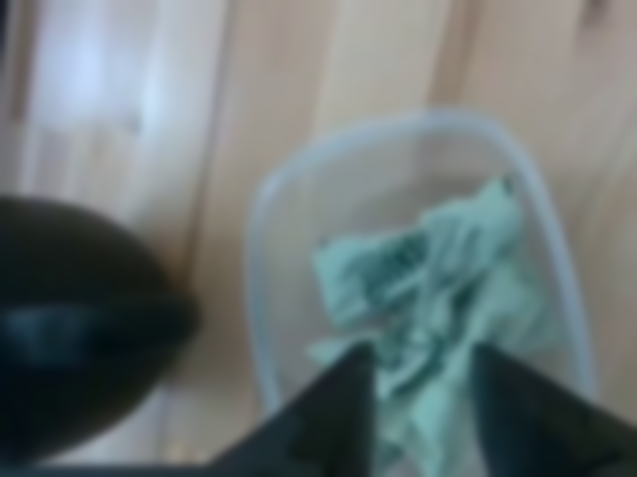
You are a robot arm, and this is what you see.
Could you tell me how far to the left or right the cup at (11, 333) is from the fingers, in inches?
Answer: 4.5 left
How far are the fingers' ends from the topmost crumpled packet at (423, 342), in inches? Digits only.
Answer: 1.9
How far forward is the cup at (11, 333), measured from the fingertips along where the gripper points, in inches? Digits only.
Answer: 1.0
